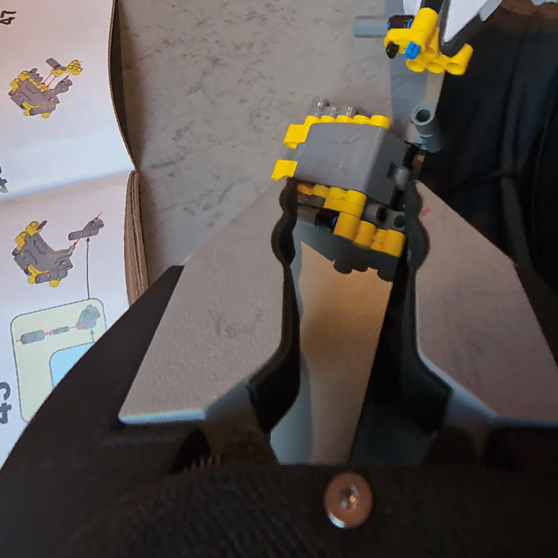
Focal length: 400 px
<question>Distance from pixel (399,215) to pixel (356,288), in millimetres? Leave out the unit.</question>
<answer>33</answer>
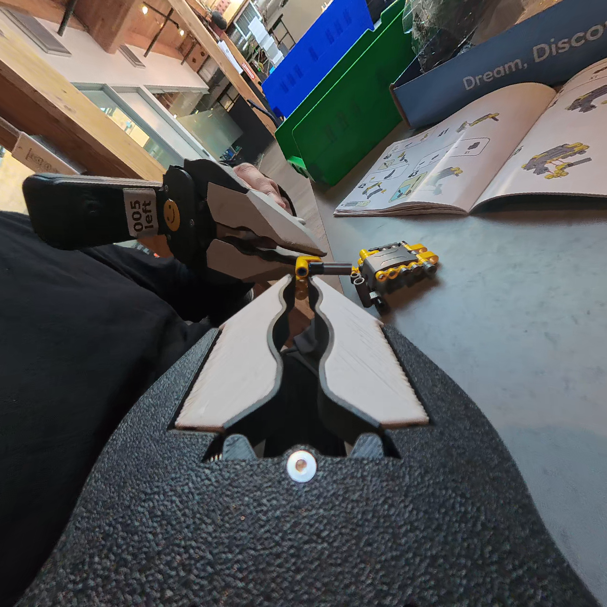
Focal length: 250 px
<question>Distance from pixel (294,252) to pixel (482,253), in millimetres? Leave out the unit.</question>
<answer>125</answer>
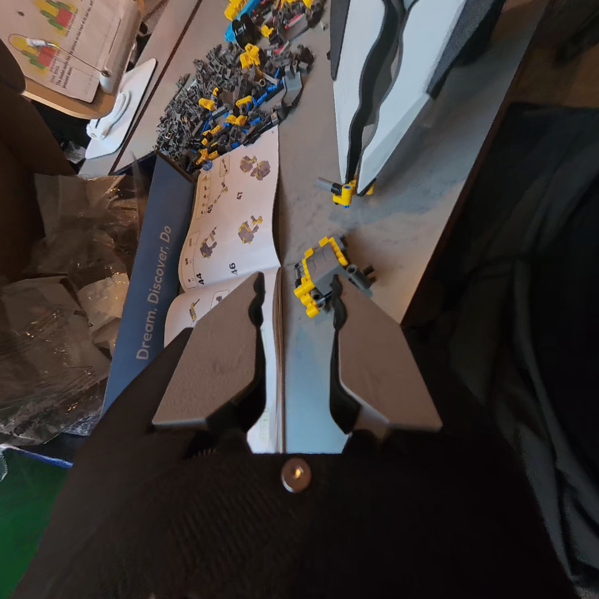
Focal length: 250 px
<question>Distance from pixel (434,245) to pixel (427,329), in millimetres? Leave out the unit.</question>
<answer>157</answer>
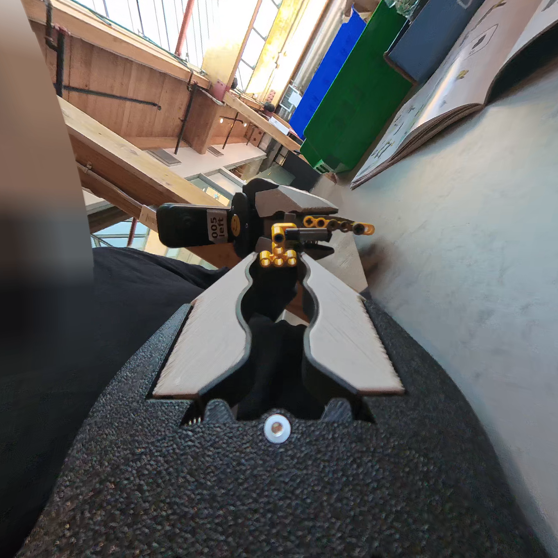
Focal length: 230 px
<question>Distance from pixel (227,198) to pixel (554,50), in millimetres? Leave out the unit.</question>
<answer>4809</answer>
